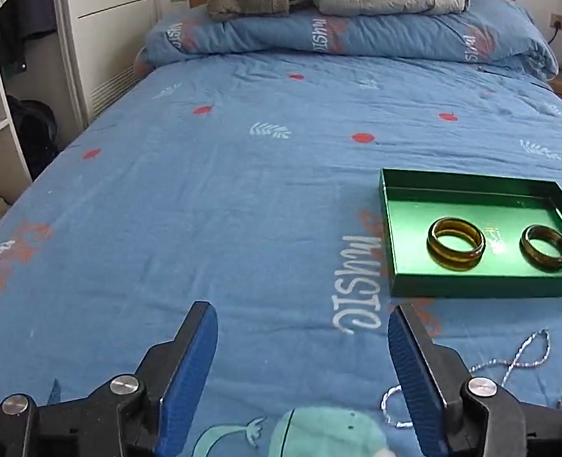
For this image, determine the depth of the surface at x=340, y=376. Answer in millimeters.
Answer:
I'd say 331 mm.
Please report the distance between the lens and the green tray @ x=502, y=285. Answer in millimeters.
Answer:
It's 367 mm away.
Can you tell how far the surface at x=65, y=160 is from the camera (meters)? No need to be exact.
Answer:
The depth is 0.75 m.
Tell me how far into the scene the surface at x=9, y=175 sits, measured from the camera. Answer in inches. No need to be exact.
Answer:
Around 43 in.
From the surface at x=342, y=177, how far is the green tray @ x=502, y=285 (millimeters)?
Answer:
Somewhere around 303 mm.
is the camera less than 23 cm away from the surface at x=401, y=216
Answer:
No
